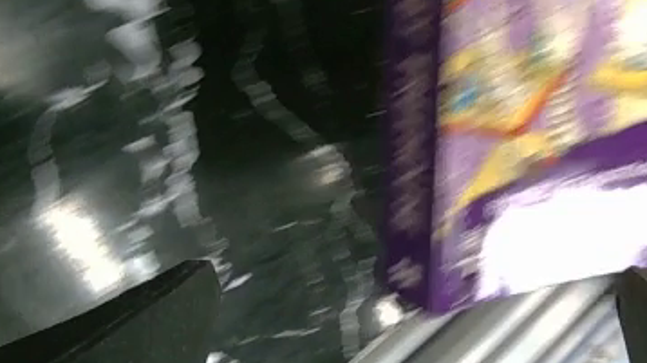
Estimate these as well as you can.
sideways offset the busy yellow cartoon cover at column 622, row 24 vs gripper 4.9cm right
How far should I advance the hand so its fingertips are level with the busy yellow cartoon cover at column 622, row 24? 6.0cm
